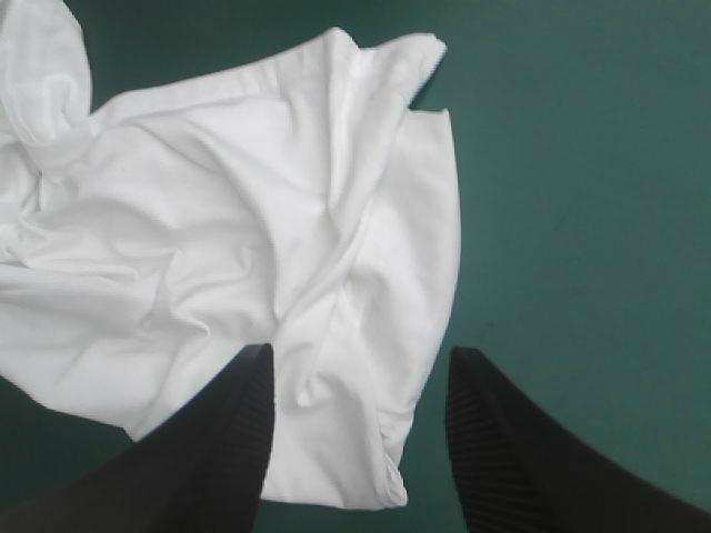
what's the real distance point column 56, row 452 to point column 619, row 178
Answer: I'd say 39.4 cm.
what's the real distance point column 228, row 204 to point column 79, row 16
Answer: I'd say 18.0 cm.
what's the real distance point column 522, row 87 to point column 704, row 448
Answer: I'd say 24.7 cm.
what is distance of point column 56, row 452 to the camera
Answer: The camera is 34.3 cm from point column 56, row 452.
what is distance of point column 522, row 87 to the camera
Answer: It's about 36.9 cm away.
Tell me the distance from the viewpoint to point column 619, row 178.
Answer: It's roughly 35.4 cm from the lens.
